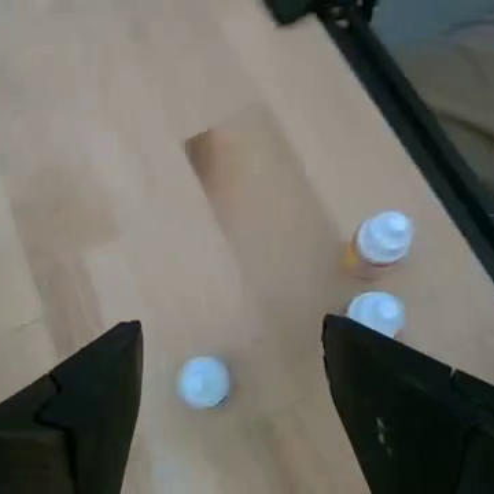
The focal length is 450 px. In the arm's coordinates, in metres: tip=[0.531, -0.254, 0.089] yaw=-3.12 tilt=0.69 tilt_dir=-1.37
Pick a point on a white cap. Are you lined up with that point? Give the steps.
White cap: pixel (203, 380)
Where the gripper would land if it went straight down: (241, 360)
Gap right in the image ≈ -0.011 m
Gap up in the image ≈ -0.010 m
Image right, in the arm's axes = (cos(yaw), sin(yaw)) = (cos(-3.12), sin(-3.12)) = (-1.000, -0.022)
Image up, in the arm's axes = (-sin(yaw), cos(yaw)) = (0.022, -1.000)
Move = gap right × image right + gap up × image up = -0.011 × (-1.000, -0.022) + (-0.010) × (0.022, -1.000) = (0.011, 0.010) m
Goal = tip + move = (0.531, -0.254) + (0.011, 0.010) = (0.542, -0.244) m
Distance to move = √(0.011² + 0.010²) = 0.015 m
Lined up (within 0.02 m)? 0.015 < 0.02, so yes
